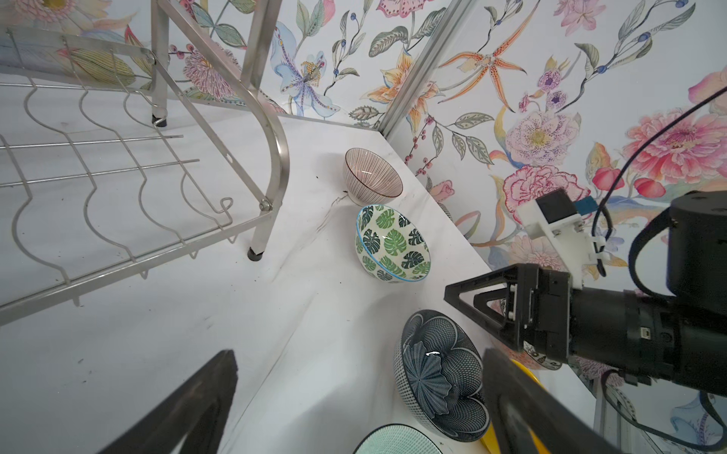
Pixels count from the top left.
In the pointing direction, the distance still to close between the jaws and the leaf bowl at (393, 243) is 29.0 centimetres.
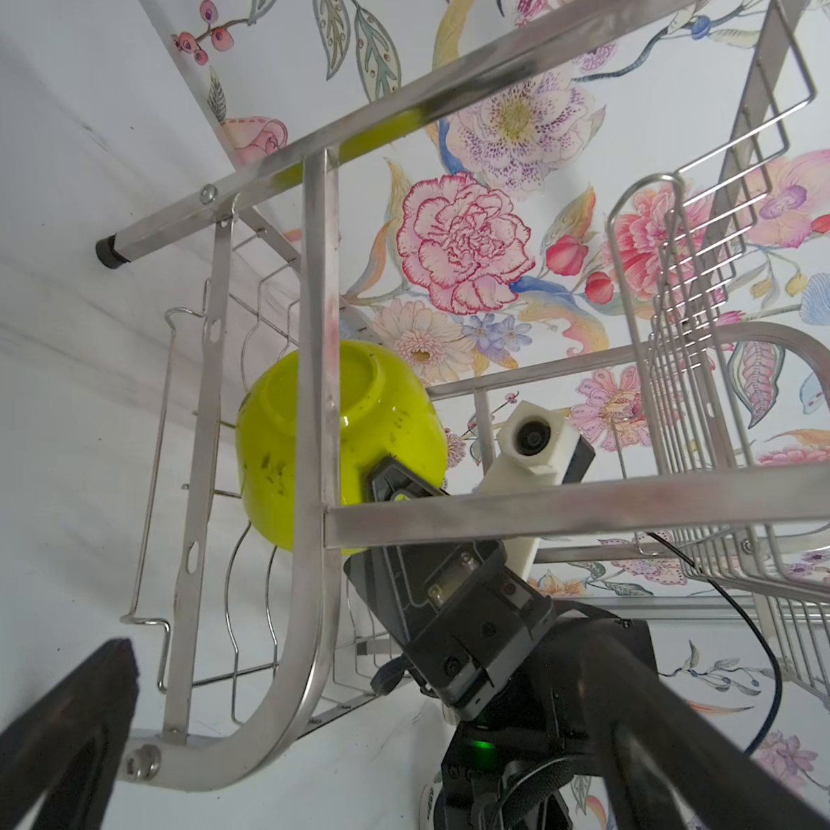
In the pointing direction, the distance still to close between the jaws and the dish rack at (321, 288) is 12.0 centimetres.
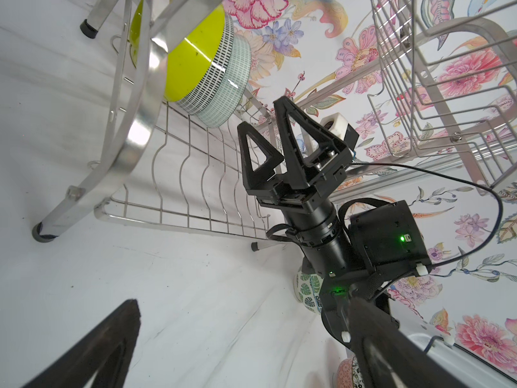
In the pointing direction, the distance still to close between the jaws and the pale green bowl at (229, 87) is 19.3 centimetres.
